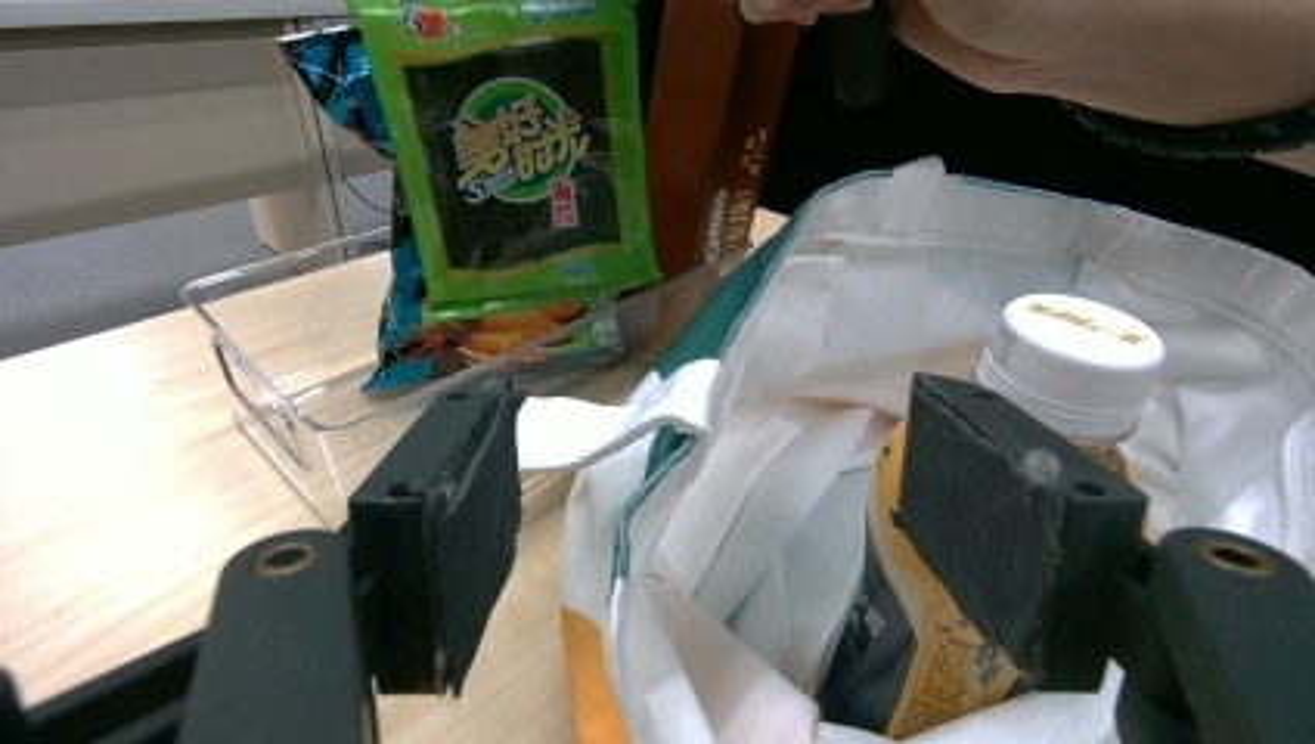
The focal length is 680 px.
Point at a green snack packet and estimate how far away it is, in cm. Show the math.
Location: (503, 75)
Opposite edges: (400, 160), (640, 139)
Apparent span = √((640 - 400)² + (160 - 139)²) = 241 px
Real span ≈ 10.7 cm
Distance from the camera = focal length × real span / apparent span = 680 × 10.7 / 241 = 30.2 cm
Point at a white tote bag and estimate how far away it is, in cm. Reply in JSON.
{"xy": [717, 494], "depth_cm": 30.6}
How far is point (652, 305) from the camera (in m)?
0.355
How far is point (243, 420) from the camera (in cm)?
35.3
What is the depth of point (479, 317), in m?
0.344
